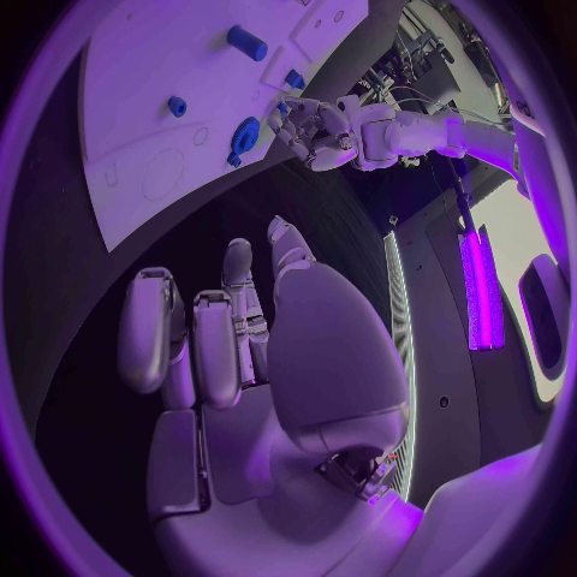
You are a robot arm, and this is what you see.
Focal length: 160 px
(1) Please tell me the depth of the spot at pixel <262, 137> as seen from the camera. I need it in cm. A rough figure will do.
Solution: 30 cm
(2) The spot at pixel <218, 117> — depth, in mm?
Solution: 157 mm
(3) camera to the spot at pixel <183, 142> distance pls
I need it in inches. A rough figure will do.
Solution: 6 in
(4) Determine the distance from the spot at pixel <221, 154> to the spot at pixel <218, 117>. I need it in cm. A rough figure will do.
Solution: 7 cm
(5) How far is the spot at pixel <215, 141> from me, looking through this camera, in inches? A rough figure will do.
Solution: 8 in
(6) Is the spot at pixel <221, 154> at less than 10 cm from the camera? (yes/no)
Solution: No
